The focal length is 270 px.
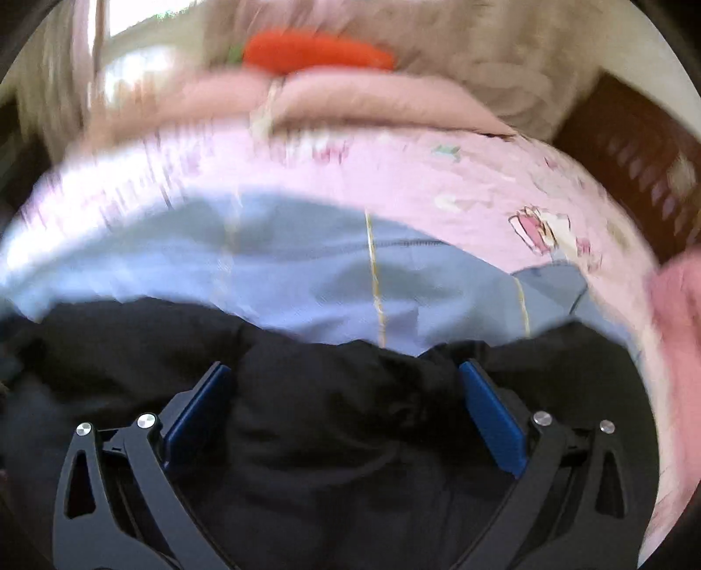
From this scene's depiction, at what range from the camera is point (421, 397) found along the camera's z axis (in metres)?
0.118

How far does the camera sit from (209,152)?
415mm

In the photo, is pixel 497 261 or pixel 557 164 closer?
pixel 497 261

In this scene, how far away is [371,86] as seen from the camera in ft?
1.666

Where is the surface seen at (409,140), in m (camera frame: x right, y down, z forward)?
(0.132, -0.305, 0.493)

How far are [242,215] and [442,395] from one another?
0.271m

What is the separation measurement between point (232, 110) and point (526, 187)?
2.279ft

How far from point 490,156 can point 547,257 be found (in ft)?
1.053

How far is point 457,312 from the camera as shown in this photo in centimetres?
22.6

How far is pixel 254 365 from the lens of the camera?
128 mm

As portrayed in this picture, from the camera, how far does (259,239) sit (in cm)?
26.6

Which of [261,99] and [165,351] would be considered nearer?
[165,351]

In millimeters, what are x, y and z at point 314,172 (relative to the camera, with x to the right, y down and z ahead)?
(-48, -171, 379)

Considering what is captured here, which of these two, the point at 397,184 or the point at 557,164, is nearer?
the point at 397,184

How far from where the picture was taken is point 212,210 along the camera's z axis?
28.4 centimetres

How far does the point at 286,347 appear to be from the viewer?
138mm

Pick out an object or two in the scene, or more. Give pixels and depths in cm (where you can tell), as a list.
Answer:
- orange carrot plush [316,51]
- dark wooden headboard [635,167]
- bed [394,175]: 39.1 cm

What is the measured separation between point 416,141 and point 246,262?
443mm
